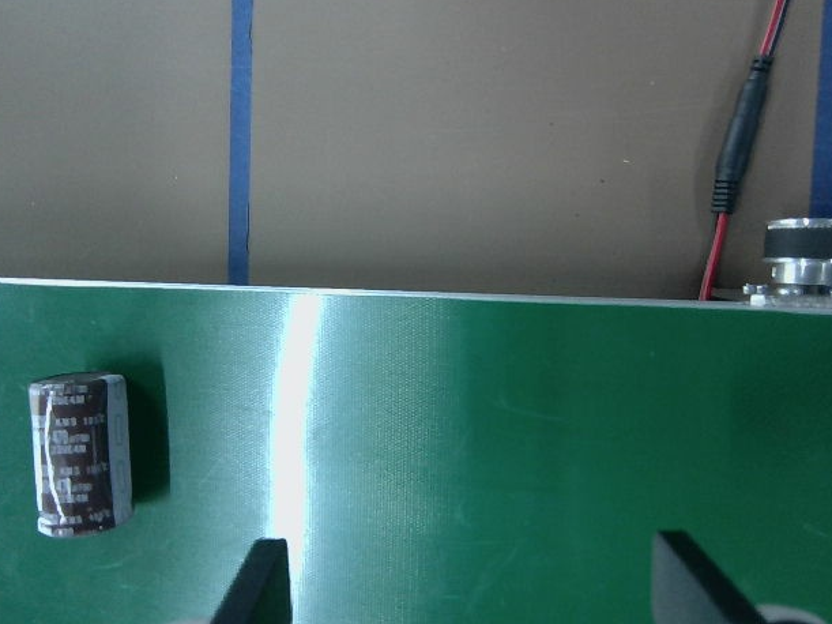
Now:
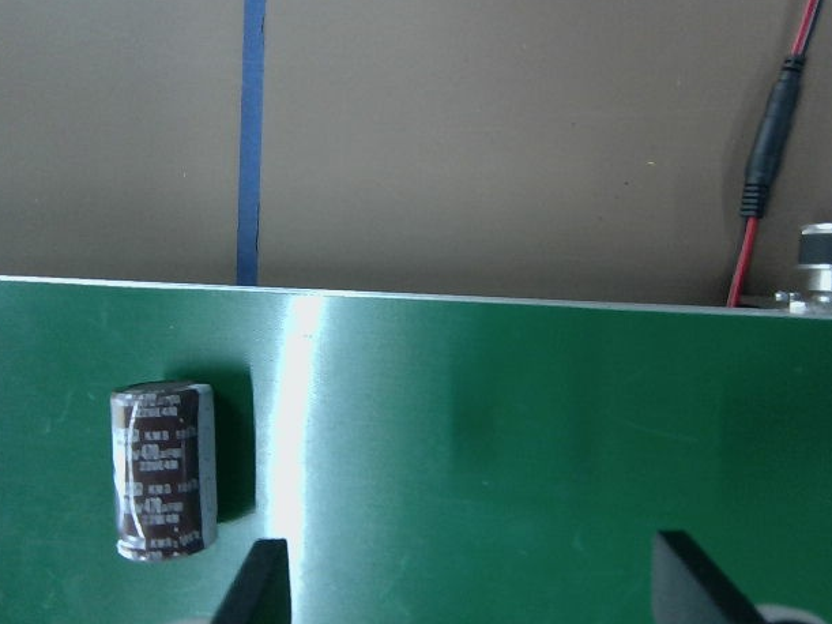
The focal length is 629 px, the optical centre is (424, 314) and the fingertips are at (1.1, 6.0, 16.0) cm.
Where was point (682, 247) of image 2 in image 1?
[656, 242]
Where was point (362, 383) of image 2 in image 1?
[353, 380]
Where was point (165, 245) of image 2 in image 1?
[158, 246]
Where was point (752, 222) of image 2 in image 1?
[722, 218]
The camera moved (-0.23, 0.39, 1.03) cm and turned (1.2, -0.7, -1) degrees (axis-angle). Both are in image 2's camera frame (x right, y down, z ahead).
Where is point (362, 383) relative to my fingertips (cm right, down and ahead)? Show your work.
Match in image 1: (353, 380)
Lens distortion: small
Without the rotation = (353, 380) rotated by (-1.2, 0.7, 1) degrees = (359, 392)
Parallax in y = 392 - 383 = 9 px, too small to triangulate
Depth ~ 21.1 cm
Right of the camera = (x - centre x) * depth / focal length = (362 - 424) * 21.1 / 629 = -2.1 cm
Down from the camera = (y - centre y) * depth / focal length = (383 - 314) * 21.1 / 629 = 2.3 cm
Offset = (right, down, depth) - fingertips = (-2.1, 2.3, 21.1) - (1.1, 6.0, 16.0) = (-3.2, -3.7, 5.1) cm
Would closing now pinch that exact spot? no
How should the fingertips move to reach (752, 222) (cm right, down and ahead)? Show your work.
Match in image 1: (722, 218)
Lens distortion: small
Without the rotation = (722, 218) rotated by (-1.2, 0.7, 1) degrees = (732, 236)
Parallax in x = 732 - 752 = -20 px
Pixels from centre = 732 - 424 = 308 px
Depth = (focal length * move right - pixels from centre * move ahead) / parallax = (629 * (-0.23) - 308 * 1.03) / (-20) = (-144.67 - 317.24) / (-20) = -461.91 / (-20) = 23.1 cm
Right of the camera = (x - centre x) * depth / focal length = (752 - 424) * 23.1 / 629 = 12.0 cm
Down from the camera = (y - centre y) * depth / focal length = (222 - 314) * 23.1 / 629 = -3.4 cm
Offset = (right, down, depth) - fingertips = (12.0, -3.4, 23.1) - (1.1, 6.0, 16.0) = (10.9, -9.4, 7.1) cm
Would closing now pinch that exact spot? no
